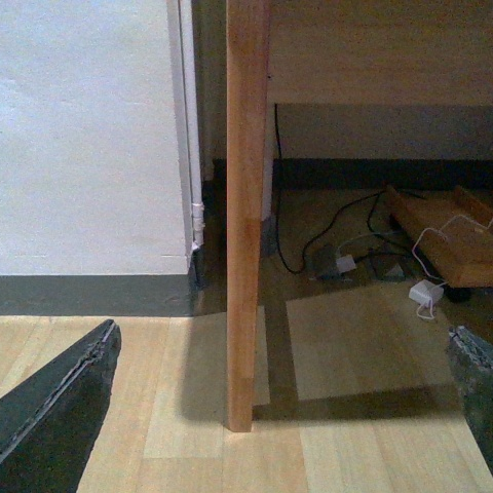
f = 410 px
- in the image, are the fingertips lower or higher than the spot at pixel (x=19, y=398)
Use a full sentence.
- In the image, the fingertips appear higher than the spot at pixel (x=19, y=398).
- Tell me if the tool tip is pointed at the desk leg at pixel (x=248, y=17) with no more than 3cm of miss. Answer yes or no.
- No.
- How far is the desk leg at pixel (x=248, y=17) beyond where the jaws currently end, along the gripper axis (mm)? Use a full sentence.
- The remaining forward travel before the fingers are even with the desk leg at pixel (x=248, y=17) is 329mm.
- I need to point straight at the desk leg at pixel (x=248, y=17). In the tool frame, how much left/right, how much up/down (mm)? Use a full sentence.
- The sideways and vertical offset from the gripper's axis to the desk leg at pixel (x=248, y=17) is 7mm left and 69mm up.
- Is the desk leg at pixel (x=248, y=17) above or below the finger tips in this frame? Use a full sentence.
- The desk leg at pixel (x=248, y=17) appears above the finger tips in the frame.
